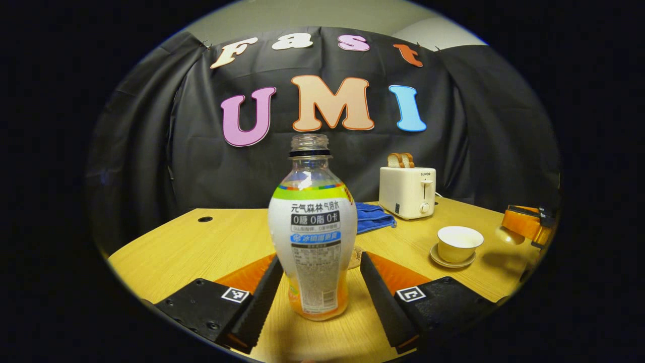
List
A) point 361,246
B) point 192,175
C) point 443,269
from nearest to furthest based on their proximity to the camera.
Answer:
point 443,269 → point 361,246 → point 192,175

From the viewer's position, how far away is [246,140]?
0.602 meters

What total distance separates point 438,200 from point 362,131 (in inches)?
18.88

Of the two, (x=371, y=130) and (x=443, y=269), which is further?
(x=371, y=130)

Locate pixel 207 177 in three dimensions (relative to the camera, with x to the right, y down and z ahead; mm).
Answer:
(-498, -35, 577)

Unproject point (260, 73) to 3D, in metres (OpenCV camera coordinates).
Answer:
(-0.294, -0.600, 0.558)

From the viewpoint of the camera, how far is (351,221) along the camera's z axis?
98 millimetres

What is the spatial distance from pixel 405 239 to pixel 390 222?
96 mm

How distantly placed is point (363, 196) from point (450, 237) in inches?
18.73

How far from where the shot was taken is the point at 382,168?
1.796 ft

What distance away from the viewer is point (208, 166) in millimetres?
575

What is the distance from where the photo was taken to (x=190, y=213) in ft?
1.596

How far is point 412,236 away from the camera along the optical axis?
30.5cm

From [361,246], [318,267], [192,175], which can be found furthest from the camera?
[192,175]

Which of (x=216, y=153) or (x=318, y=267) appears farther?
(x=216, y=153)

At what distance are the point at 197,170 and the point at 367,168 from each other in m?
0.734

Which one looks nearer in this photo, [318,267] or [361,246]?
[318,267]

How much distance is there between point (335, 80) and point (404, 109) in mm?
366

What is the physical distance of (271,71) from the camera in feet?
1.833

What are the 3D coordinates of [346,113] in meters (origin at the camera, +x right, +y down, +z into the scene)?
(0.104, -0.329, 0.600)

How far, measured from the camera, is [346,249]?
0.321 ft

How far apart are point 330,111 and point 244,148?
1.300ft

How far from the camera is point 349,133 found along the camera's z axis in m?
0.613
